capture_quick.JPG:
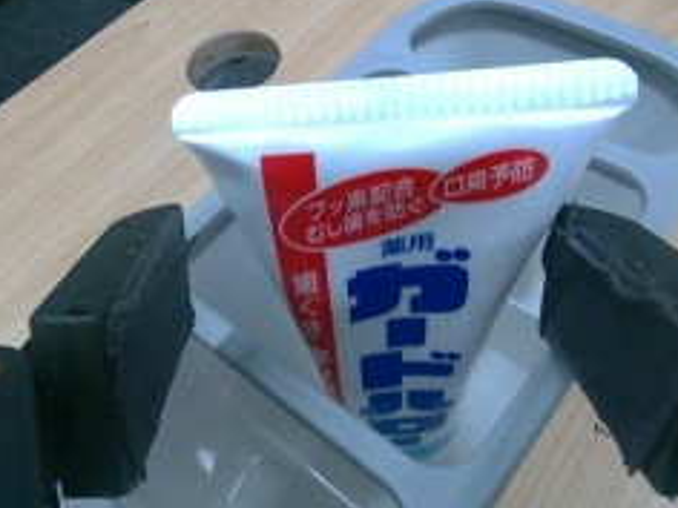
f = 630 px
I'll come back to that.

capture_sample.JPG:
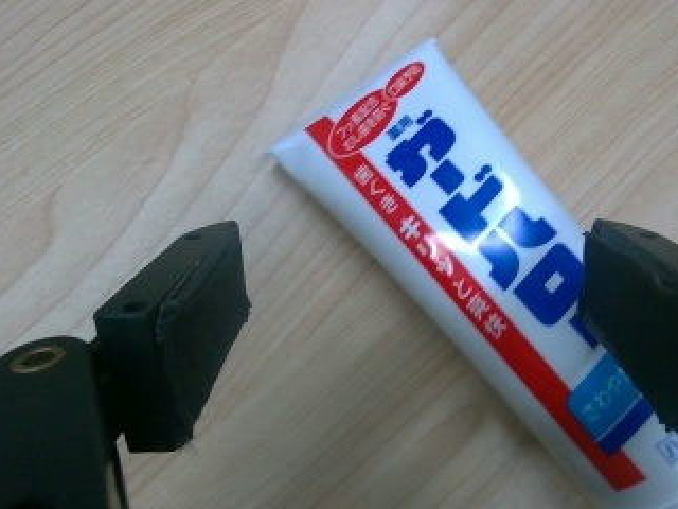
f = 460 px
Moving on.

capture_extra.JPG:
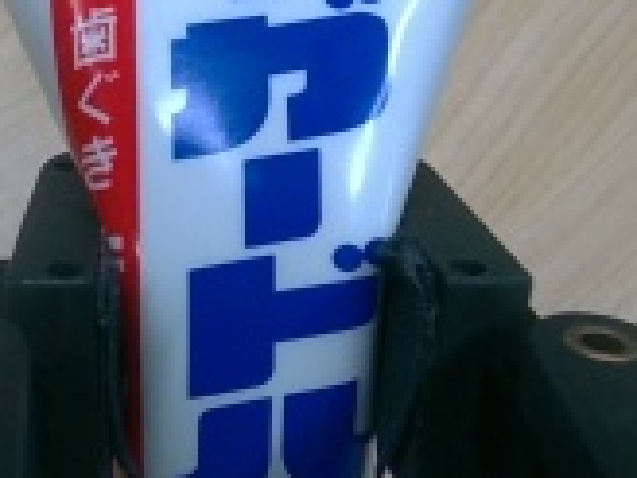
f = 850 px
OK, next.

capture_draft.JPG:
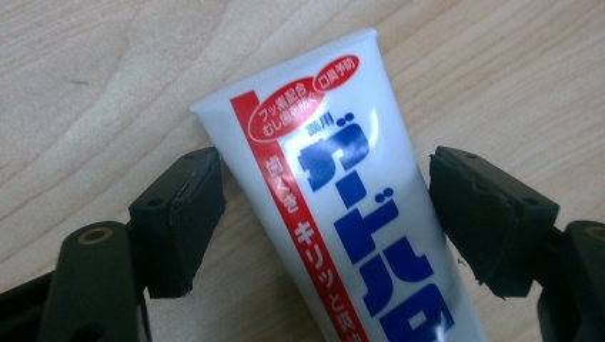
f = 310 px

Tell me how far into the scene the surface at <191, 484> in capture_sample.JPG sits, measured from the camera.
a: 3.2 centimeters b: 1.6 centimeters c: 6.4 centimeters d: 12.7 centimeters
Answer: d
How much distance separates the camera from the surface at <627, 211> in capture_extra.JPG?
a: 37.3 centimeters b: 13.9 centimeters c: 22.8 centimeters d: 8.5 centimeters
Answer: c
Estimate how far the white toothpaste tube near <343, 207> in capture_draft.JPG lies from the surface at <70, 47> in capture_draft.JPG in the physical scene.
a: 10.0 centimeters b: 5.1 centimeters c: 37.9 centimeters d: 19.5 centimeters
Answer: a
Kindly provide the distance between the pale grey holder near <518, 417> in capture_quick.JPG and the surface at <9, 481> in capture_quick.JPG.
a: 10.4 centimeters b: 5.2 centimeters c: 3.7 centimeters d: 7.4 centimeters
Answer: d
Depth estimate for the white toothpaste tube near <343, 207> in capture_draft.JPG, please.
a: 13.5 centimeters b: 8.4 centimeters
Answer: b
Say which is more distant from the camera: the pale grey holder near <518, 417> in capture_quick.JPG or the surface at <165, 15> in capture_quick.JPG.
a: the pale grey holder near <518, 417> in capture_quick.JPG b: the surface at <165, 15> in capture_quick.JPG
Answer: b
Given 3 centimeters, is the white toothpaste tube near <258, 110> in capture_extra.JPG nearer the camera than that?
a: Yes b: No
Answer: b
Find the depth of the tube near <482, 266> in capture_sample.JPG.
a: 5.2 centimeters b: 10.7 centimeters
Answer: b
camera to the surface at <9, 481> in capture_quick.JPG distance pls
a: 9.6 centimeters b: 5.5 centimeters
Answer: b
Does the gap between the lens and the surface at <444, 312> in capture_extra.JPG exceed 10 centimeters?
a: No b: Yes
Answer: a
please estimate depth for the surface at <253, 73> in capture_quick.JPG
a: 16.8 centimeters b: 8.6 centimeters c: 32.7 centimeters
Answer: c
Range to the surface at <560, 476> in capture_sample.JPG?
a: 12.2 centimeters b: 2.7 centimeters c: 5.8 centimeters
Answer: a
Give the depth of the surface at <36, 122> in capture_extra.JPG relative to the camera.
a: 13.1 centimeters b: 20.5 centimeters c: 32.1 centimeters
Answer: b
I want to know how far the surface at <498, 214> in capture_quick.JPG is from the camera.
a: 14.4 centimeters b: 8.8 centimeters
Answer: b
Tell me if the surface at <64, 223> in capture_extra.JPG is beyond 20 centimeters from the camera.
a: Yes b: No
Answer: b
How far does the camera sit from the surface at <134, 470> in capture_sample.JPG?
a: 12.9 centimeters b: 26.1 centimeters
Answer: a
